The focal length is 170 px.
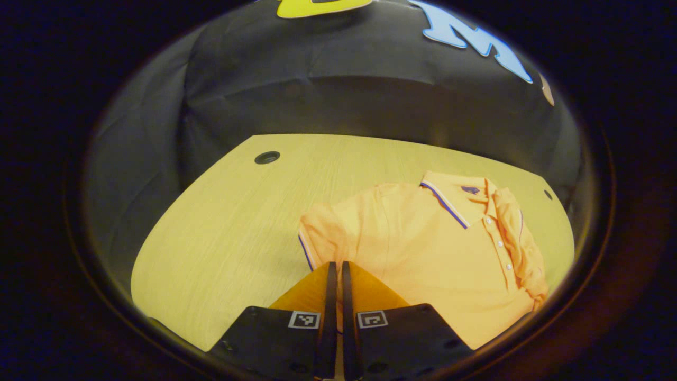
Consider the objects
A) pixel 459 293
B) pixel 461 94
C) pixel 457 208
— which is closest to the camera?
pixel 459 293

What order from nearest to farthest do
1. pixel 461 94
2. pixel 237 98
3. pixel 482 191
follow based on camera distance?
pixel 482 191 → pixel 461 94 → pixel 237 98

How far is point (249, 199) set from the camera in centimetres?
23.1

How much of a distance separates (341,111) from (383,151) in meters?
0.16

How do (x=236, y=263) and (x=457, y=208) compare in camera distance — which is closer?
(x=236, y=263)

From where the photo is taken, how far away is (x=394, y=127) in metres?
0.39

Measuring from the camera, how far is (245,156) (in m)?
0.34

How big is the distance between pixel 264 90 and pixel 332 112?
0.724 ft

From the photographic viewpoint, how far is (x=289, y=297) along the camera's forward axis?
85 millimetres

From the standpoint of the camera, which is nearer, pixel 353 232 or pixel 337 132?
pixel 353 232

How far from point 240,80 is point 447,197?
63.2 centimetres

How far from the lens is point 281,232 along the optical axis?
0.19m

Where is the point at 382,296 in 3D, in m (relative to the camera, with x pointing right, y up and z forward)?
(0.028, -0.074, 0.087)

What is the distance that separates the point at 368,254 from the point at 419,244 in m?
0.06

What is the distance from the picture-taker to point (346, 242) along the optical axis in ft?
0.56

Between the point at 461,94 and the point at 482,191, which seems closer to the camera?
the point at 482,191

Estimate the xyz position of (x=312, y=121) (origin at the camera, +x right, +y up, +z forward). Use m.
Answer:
(-0.070, 0.225, 0.418)

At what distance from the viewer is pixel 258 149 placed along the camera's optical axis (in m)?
0.37

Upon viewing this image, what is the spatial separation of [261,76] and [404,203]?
513 mm

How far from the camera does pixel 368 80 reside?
12.32 inches

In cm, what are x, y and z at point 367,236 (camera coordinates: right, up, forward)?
(3.2, -5.3, 17.8)

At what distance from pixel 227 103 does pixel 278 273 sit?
1.943ft

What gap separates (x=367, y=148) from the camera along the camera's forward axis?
1.229 ft
